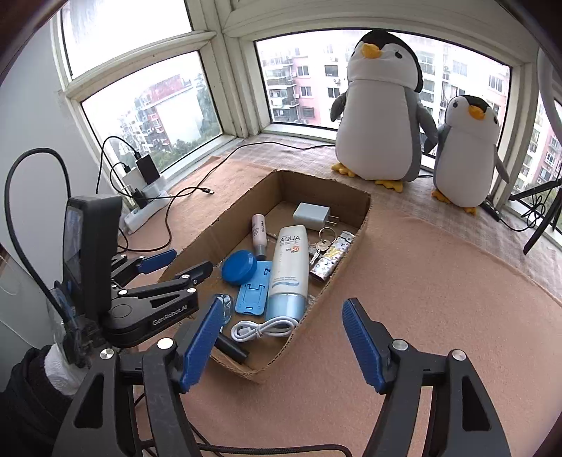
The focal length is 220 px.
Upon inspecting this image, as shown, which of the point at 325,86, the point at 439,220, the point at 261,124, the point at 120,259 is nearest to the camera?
the point at 120,259

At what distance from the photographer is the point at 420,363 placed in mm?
59

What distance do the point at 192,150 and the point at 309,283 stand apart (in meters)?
0.54

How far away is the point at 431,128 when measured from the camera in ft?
0.89

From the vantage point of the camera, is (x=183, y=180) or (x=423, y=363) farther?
(x=183, y=180)

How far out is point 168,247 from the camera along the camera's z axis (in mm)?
358

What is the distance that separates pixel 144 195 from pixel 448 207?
0.64m

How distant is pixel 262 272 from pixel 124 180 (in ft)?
1.29

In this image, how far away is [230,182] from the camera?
46.0 cm

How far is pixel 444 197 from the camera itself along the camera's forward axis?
1.063 feet

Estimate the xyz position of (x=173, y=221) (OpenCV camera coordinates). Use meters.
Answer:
(-0.224, -0.047, 0.408)

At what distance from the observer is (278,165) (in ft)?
1.57

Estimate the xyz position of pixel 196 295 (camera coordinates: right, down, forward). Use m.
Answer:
(-0.065, 0.039, 0.154)

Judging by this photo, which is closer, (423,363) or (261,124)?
(423,363)

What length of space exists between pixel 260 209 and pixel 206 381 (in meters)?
0.26

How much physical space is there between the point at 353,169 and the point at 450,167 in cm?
19.4

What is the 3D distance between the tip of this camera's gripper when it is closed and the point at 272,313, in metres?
0.10

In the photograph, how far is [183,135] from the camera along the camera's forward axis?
525mm

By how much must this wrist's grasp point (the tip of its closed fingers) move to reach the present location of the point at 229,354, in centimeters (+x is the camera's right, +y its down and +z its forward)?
(-5.7, 8.2, 7.8)

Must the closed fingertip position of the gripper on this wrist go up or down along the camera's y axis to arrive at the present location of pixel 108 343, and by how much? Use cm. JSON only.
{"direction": "down", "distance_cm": 2.5}

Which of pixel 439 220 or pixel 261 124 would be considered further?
pixel 261 124

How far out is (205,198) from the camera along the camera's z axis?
0.44m

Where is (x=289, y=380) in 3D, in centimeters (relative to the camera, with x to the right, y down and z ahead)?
(0.8, 14.5, 19.8)

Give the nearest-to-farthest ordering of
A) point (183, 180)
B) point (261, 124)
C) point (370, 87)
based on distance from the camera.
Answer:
point (370, 87)
point (183, 180)
point (261, 124)

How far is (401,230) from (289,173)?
0.650 feet

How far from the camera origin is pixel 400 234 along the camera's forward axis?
0.969 ft

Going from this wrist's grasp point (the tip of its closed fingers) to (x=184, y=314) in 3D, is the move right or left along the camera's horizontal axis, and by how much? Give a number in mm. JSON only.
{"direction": "left", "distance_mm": 75}
